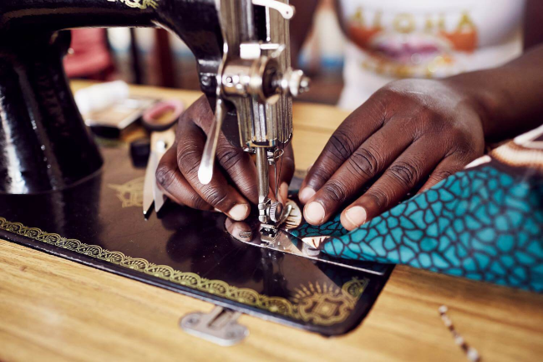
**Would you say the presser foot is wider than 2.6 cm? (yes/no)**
No.

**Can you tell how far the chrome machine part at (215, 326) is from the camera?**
36.3 cm.

